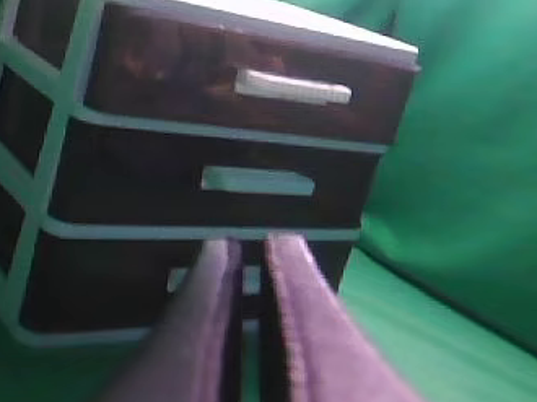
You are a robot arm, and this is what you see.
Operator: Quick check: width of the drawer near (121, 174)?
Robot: That'd be about 7.6 centimeters.
